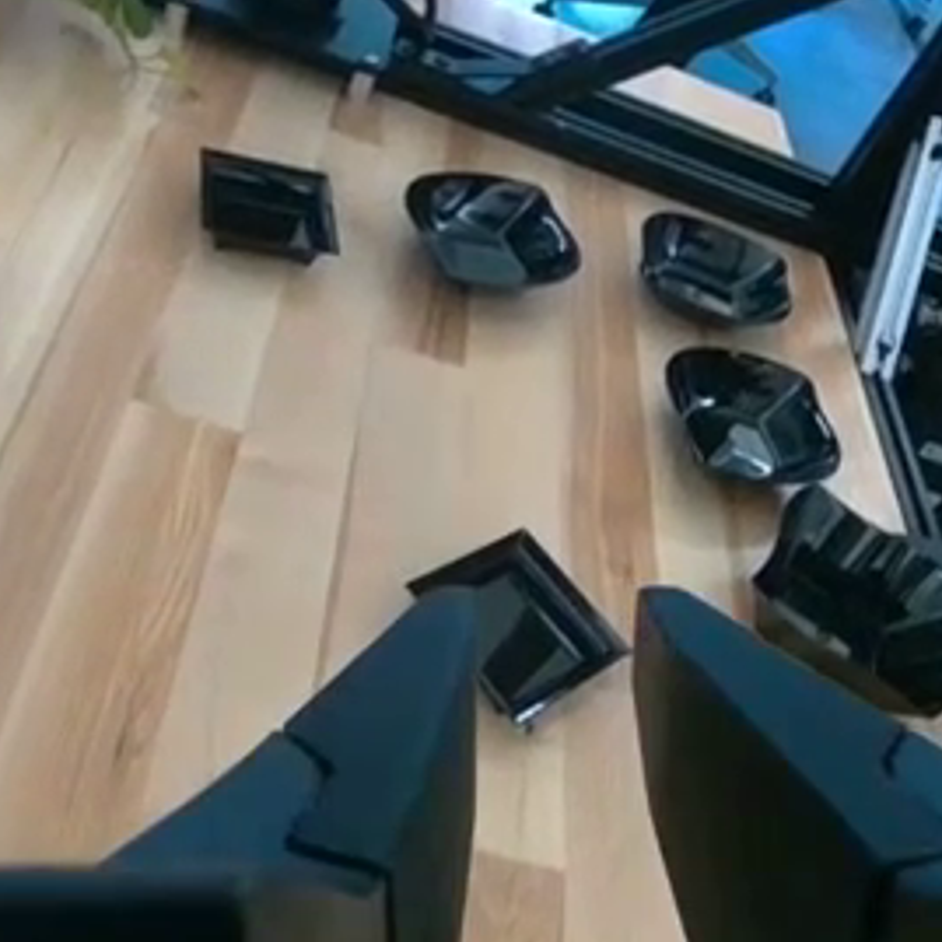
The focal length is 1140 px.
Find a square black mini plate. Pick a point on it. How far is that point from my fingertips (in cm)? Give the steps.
Where the fingertips would meet: at (564, 648), depth ≈ 11.0 cm
Square black mini plate: at (548, 635), depth ≈ 41.4 cm
Forward = object depth - fingertip depth = 41.4 - 11.0 = 30.4 cm
Right of the fingertips ≈ 2.2 cm
Down from the fingertips ≈ 4.9 cm
Straight-line distance = √(forward² + right² + down²) = √(30.4² + 2.2² + 4.9²) = 30.9 cm
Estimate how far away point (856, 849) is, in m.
0.062
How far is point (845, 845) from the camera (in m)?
0.063
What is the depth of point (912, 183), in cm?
65.2
